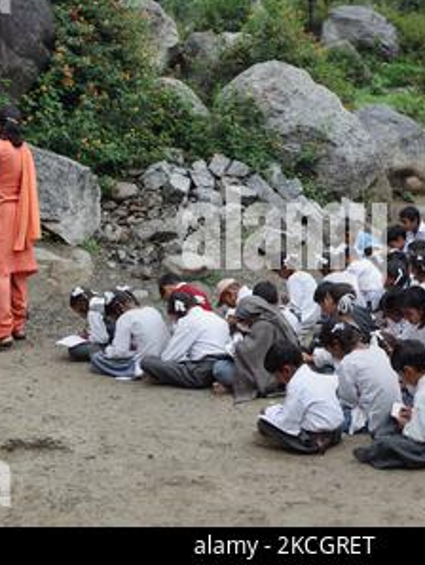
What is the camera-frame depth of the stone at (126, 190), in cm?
1132.0
